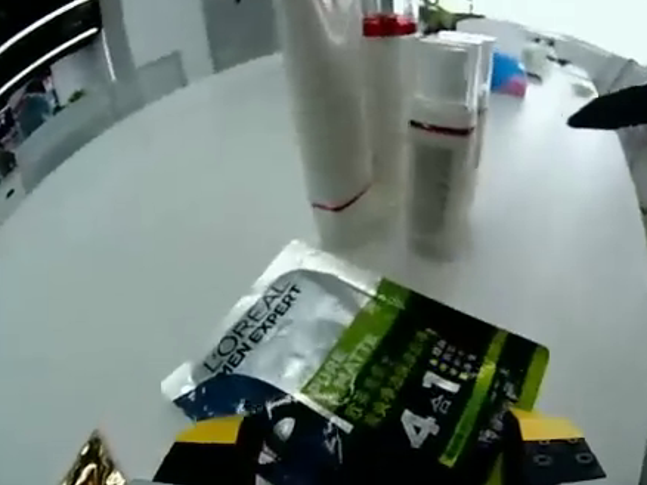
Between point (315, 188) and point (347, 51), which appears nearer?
point (347, 51)

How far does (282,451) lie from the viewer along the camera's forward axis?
107mm

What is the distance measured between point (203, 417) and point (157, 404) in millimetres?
33

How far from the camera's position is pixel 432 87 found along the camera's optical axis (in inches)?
4.28

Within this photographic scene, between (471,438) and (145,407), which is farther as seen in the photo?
(145,407)

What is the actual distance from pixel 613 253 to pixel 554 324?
0.325 ft

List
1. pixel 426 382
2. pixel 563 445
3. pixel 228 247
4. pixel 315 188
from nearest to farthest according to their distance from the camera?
pixel 563 445
pixel 426 382
pixel 315 188
pixel 228 247

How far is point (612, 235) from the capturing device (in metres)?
0.167

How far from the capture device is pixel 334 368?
131mm

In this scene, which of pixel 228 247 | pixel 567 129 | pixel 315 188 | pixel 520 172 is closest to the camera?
pixel 315 188

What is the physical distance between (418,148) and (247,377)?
0.129 metres

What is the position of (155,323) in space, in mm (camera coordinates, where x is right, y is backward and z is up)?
(-107, -172, -46)

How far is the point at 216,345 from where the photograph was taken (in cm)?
15.2

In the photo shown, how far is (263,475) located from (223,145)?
0.348 m

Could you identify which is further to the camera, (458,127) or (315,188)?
(315,188)

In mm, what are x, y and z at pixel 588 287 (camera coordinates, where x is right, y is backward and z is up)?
(161, -140, -22)

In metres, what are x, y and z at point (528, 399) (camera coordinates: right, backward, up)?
(0.089, -0.103, -0.068)

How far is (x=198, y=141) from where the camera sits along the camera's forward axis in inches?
15.52

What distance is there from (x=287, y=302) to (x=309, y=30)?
0.132 m

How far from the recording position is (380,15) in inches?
5.17

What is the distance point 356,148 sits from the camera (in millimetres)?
144

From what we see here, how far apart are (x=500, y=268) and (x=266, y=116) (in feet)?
1.216

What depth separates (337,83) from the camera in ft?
0.393
